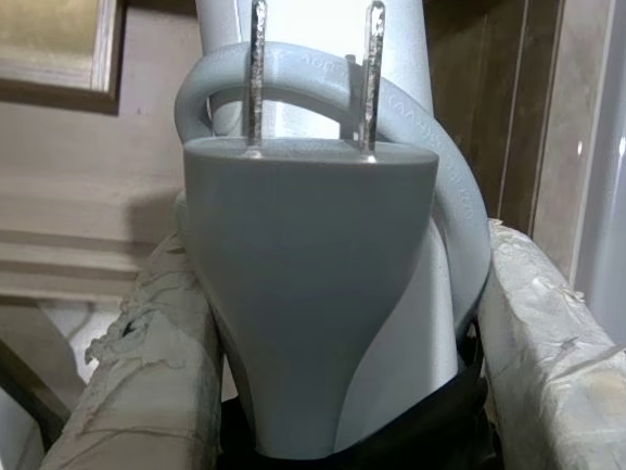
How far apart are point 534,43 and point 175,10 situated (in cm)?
39.4

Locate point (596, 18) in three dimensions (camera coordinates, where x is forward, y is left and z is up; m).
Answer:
(0.588, -0.229, 0.174)

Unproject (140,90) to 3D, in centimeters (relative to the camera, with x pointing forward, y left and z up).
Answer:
(79.7, 19.4, 16.1)

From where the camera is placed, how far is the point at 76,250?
0.80 metres

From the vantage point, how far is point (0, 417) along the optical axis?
33.47 inches

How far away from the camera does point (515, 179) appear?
63.8 cm

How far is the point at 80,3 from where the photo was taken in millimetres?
808

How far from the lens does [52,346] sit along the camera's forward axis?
1080mm

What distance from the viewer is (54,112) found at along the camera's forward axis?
0.78 m

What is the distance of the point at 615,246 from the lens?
59.1 cm

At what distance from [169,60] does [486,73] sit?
1.134ft

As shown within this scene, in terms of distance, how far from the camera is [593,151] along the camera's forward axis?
603 mm

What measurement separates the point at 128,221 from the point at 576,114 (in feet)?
1.60

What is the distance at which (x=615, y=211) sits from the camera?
591mm

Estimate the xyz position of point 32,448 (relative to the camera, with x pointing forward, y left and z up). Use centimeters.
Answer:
(86.6, 35.7, -27.1)

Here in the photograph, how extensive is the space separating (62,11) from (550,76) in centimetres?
54.1
